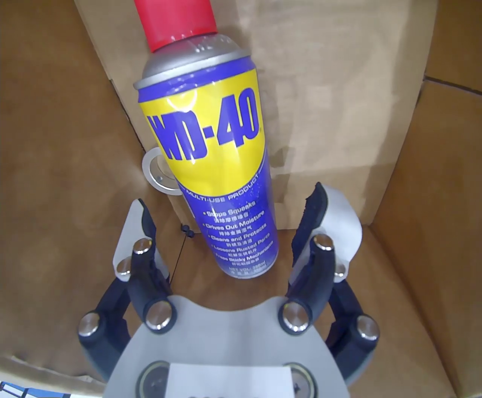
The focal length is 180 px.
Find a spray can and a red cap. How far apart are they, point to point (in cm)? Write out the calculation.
Spray can: at (198, 89), depth ~ 7.1 cm
Red cap: at (168, 21), depth ~ 6.7 cm
Offset across the image ~ 2.9 cm
Depth offset = 7.1 - 6.7 = 0.4 cm
Total distance = sqrt(offset across the image**2 + depth offset**2) = sqrt(2.9**2 + 0.4**2) = 2.9 cm
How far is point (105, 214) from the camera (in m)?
0.121
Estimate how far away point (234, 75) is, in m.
0.073
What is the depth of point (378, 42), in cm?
9.9
